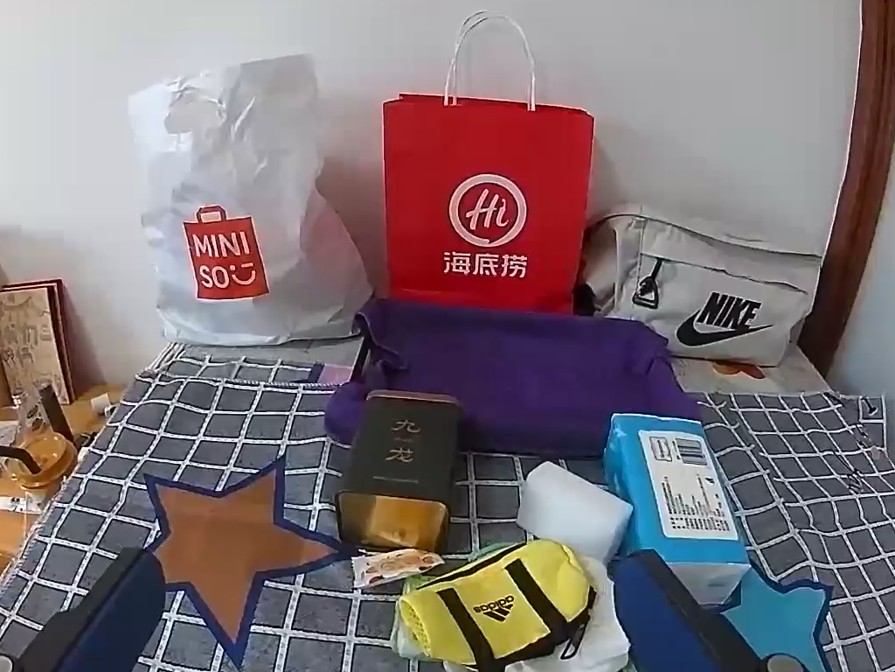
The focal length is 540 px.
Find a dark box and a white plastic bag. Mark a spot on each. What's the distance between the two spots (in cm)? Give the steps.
Dark box: at (397, 486), depth ≈ 36.7 cm
White plastic bag: at (256, 260), depth ≈ 52.7 cm
Gap in the image plane ≈ 24.7 cm
Depth gap = 52.7 − 36.7 = 16.0 cm
Total distance = √(gap in the image plane² + depth gap²) = √(24.7² + 16.0²) = 29.4 cm
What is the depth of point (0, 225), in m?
0.71
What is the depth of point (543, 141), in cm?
51.1
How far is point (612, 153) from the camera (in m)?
0.62
